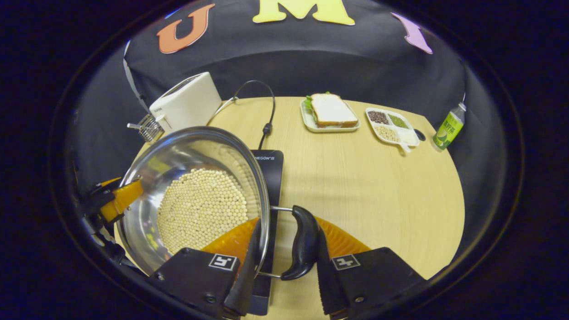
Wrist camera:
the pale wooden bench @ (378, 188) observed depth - 25 cm.
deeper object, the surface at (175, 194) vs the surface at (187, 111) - The surface at (187, 111).
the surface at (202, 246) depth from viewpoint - 14 cm.
